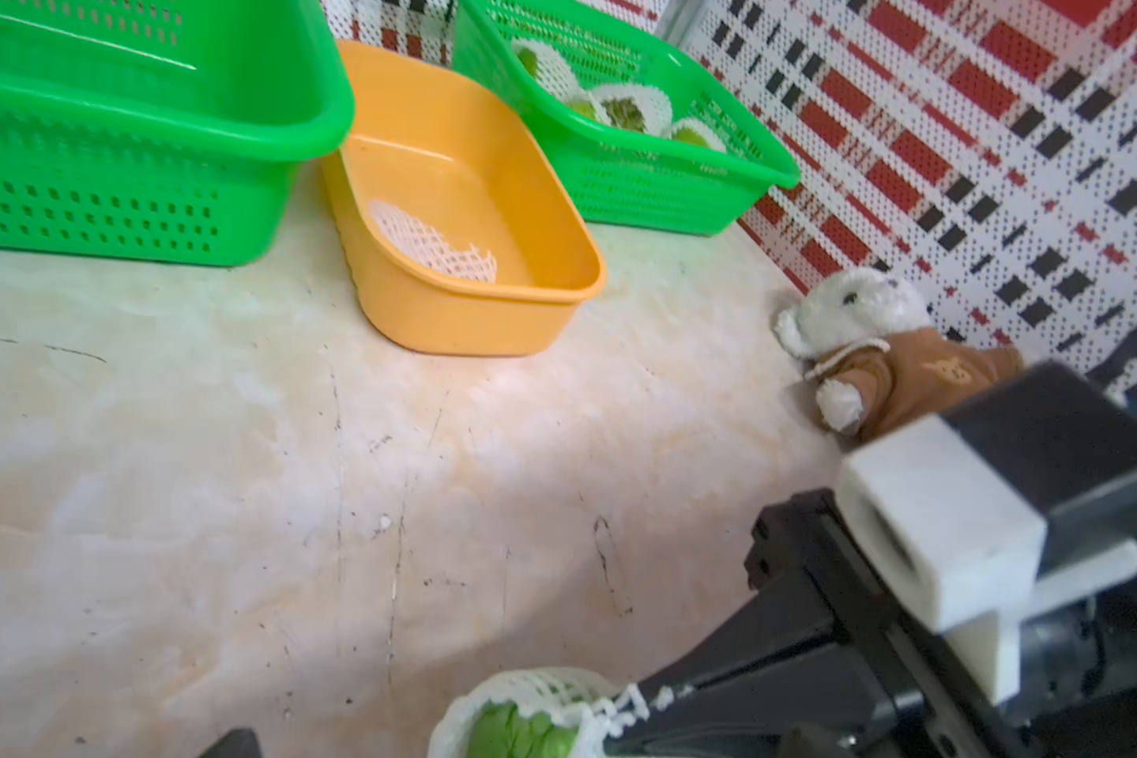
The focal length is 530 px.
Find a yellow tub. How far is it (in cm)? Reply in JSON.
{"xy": [440, 153], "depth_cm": 45.9}
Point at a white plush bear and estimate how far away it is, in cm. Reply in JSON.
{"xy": [893, 374], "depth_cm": 47.3}
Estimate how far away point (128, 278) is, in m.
0.278
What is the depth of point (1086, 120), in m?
0.491
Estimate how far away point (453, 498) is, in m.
0.286
